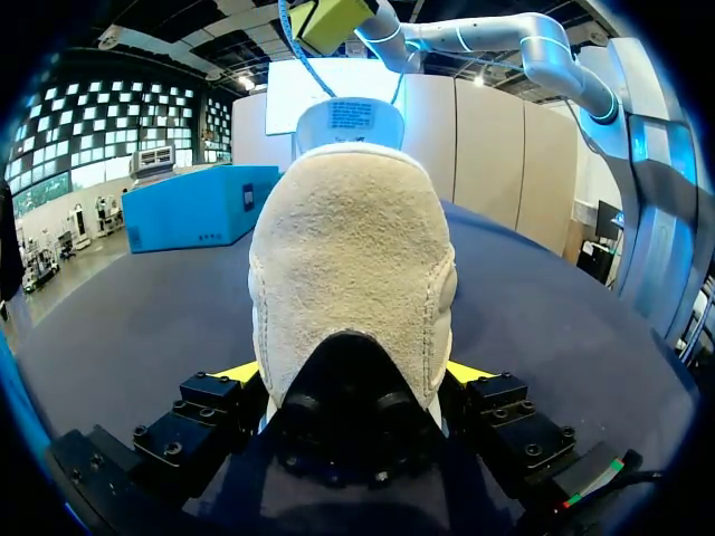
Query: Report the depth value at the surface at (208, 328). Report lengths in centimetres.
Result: 17.0
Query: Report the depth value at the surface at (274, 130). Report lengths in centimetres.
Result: 142.8
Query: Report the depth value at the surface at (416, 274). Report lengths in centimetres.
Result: 6.9
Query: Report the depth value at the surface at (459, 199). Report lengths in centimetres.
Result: 205.2
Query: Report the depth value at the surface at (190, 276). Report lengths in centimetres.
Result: 26.2
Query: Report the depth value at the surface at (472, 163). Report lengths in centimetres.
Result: 188.6
